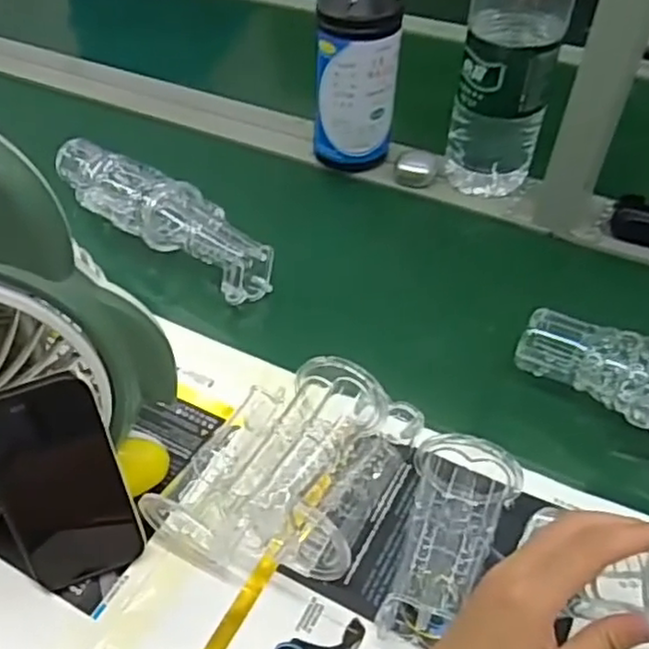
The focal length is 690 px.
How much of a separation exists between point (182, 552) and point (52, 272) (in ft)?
0.695

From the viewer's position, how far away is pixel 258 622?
1.428 ft

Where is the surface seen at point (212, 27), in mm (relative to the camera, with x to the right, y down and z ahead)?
(-227, -575, 1403)

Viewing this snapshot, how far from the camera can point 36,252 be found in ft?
1.236

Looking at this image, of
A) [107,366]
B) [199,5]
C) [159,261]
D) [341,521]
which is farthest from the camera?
[199,5]

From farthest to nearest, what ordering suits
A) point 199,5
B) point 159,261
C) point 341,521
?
1. point 199,5
2. point 159,261
3. point 341,521

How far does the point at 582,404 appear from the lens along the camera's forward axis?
59.1 cm

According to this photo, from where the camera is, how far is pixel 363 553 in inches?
18.77

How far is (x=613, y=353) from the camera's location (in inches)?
21.89

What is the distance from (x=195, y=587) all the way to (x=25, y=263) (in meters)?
0.238

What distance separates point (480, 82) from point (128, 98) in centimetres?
48.8

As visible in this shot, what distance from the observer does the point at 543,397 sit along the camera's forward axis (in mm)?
611

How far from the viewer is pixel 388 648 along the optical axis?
0.423 m

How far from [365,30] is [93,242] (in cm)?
34.7

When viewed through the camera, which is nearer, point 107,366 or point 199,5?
point 107,366

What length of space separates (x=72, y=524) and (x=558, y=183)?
0.576 meters

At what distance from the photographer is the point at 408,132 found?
1110 mm

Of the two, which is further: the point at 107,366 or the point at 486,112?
the point at 486,112

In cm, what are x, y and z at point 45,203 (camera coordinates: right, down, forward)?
(-15.4, -6.5, 37.3)

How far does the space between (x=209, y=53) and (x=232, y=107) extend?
0.558 m

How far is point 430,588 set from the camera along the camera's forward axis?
0.431 metres

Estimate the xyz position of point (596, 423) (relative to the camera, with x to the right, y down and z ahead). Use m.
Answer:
(0.221, 0.085, 0.588)

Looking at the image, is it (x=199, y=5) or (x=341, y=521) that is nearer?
(x=341, y=521)
